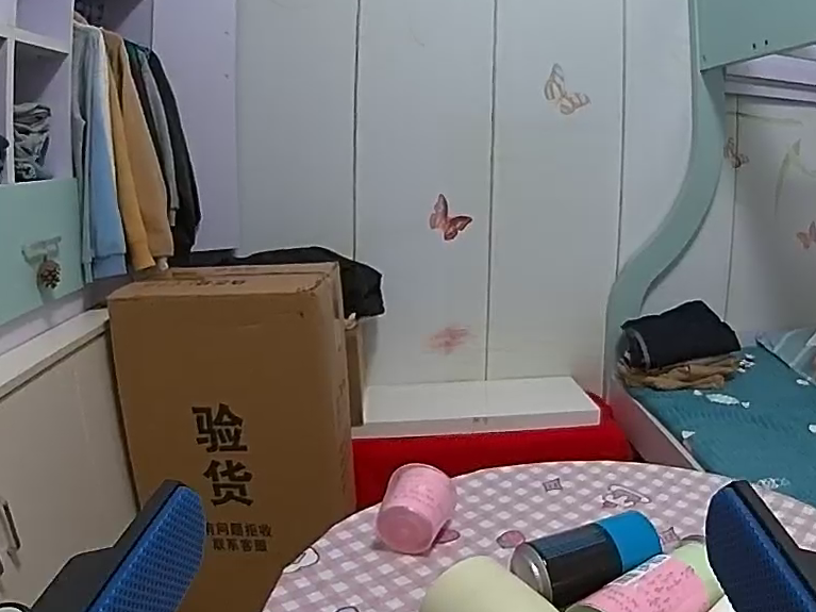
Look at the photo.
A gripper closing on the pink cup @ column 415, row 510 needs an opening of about 6.4 cm.
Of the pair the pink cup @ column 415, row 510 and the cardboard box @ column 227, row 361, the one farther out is the cardboard box.
